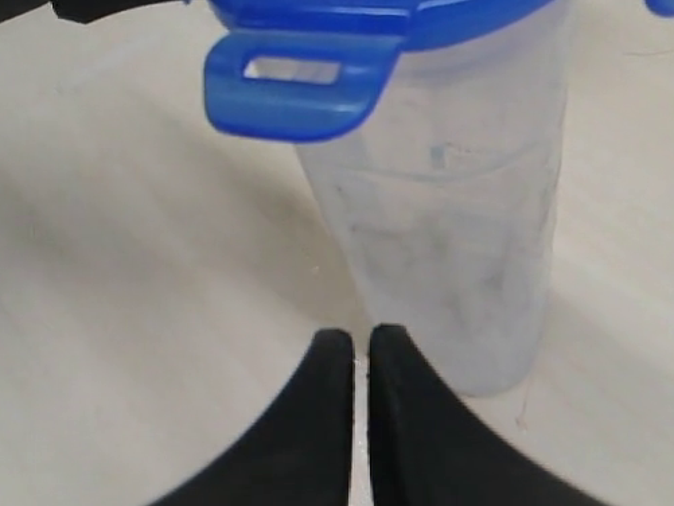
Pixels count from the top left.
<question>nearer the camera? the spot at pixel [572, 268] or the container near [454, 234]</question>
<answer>the container near [454, 234]</answer>
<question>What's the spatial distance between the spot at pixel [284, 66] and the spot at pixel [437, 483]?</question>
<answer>0.080 m</answer>
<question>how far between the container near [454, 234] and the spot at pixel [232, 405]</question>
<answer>0.142 m</answer>
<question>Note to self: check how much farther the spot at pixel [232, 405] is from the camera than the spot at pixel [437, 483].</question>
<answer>0.208 m</answer>
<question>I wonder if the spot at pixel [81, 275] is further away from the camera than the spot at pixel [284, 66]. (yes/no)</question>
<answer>yes</answer>
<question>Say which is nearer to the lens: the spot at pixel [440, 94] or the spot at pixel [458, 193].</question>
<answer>the spot at pixel [440, 94]</answer>
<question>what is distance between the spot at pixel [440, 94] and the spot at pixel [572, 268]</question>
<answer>0.174 m</answer>
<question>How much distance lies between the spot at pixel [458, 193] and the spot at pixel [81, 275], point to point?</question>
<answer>0.239 m</answer>
